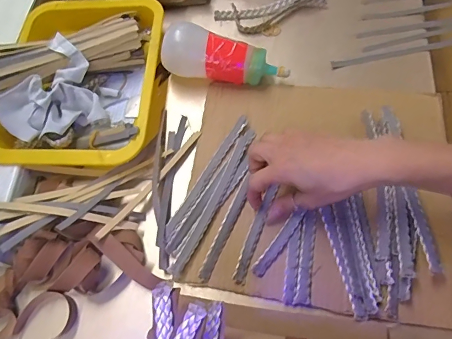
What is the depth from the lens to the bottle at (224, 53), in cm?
49.4
